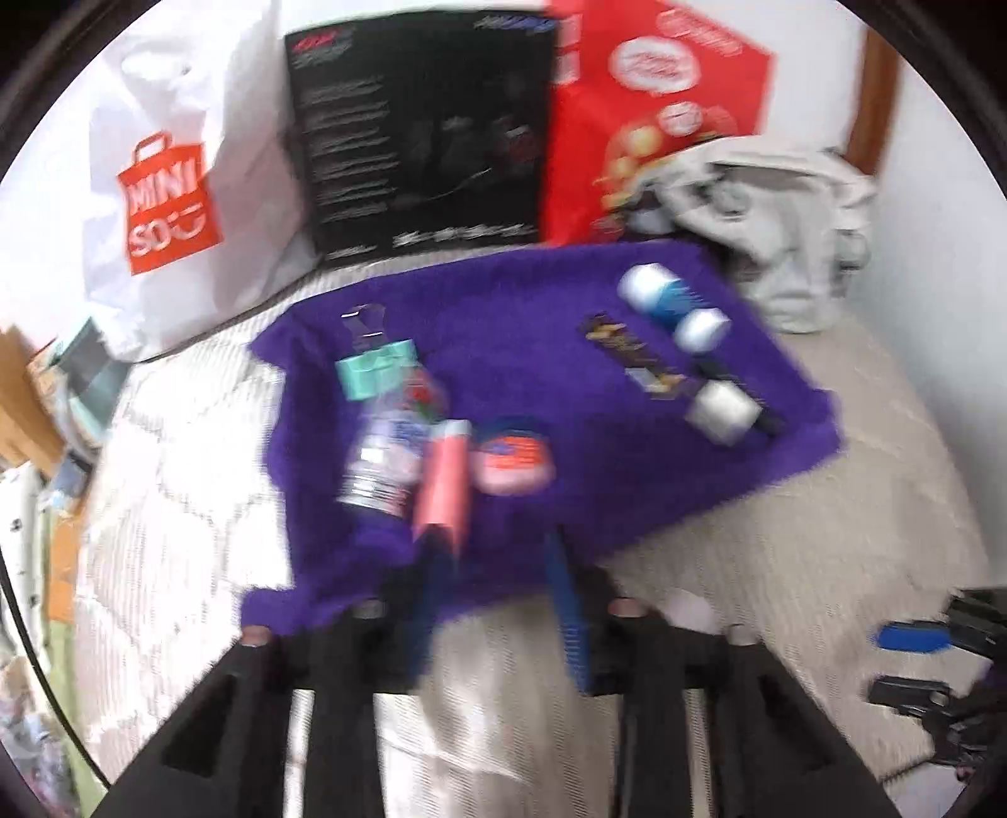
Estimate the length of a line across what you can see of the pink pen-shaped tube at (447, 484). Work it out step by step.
Real size: about 2.4 cm
Opposite edges: (421, 480), (470, 489)
Apparent size = sqrt((470 - 421)^2 + (489 - 480)^2) = 50 px
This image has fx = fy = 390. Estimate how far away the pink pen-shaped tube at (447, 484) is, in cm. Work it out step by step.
Distance = focal length * real size / apparent size = 390 * 2.4 / 50 = 18.7 cm
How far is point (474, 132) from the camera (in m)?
0.240
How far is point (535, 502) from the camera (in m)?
0.194
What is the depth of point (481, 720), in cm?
13.8
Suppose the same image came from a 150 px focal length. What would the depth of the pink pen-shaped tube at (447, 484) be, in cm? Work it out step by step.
Distance = focal length * real size / apparent size = 150 * 2.4 / 50 = 7.2 cm
